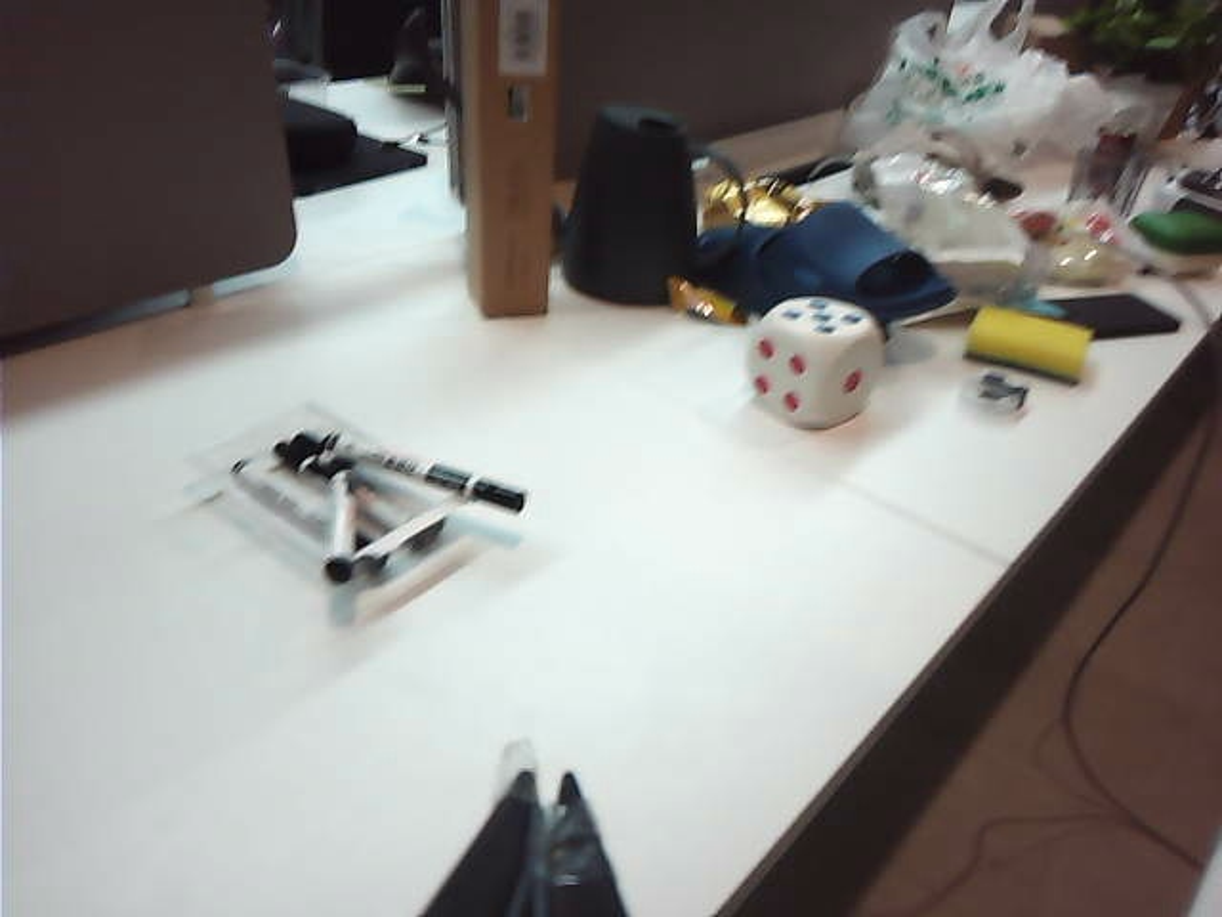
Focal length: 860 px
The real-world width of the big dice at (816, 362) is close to 111 millimetres.
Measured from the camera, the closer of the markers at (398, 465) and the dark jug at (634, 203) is the markers.
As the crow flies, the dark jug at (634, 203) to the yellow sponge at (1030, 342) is 392 millimetres.
